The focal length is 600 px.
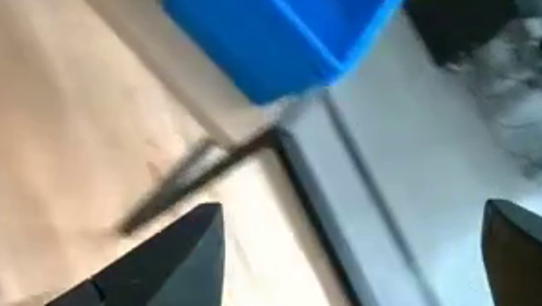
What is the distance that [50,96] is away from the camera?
45.9 centimetres

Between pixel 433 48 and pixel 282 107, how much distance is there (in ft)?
9.585

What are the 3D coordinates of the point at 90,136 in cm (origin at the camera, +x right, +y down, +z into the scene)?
(-13.8, -1.3, 46.5)

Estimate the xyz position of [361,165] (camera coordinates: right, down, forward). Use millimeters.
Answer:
(343, 46, 2233)

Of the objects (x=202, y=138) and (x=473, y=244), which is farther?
(x=473, y=244)

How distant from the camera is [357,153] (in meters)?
2.251

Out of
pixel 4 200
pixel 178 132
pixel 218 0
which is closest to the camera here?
pixel 218 0

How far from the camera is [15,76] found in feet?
1.467

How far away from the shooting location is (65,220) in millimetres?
422

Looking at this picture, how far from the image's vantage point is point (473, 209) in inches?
103.00

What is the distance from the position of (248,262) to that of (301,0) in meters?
0.219

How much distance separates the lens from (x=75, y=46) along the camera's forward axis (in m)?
0.494

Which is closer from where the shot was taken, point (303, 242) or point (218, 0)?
point (218, 0)

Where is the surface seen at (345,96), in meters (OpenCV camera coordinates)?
(0.300, -0.230, 2.372)

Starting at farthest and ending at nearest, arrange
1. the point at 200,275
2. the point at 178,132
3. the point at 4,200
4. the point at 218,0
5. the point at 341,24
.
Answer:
the point at 178,132, the point at 341,24, the point at 4,200, the point at 218,0, the point at 200,275

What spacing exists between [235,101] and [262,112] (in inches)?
0.79

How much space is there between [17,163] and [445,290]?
2.048 meters

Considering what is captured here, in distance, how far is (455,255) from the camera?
2360mm

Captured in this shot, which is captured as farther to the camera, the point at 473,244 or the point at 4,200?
the point at 473,244

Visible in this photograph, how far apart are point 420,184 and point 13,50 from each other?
215.0 centimetres

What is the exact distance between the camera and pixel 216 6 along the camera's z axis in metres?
0.336

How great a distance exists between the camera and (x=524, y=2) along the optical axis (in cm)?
289.8

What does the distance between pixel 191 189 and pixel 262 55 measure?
10.2 centimetres
